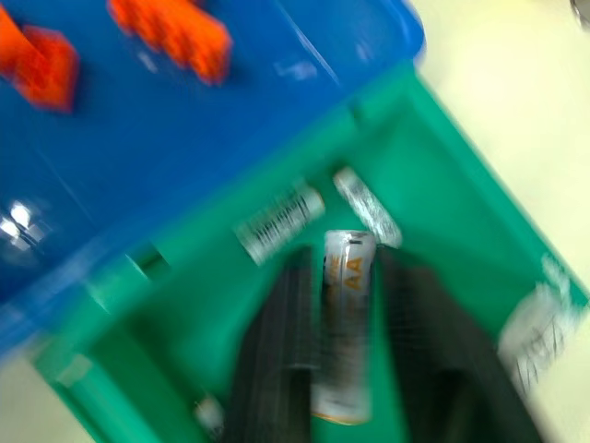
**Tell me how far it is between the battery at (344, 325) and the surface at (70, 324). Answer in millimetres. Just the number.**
82

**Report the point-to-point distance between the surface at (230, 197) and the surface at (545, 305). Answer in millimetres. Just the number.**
129

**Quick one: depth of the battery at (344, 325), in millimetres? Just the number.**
94

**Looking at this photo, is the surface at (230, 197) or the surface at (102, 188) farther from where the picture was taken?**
surface at (102, 188)

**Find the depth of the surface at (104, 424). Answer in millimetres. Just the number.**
117

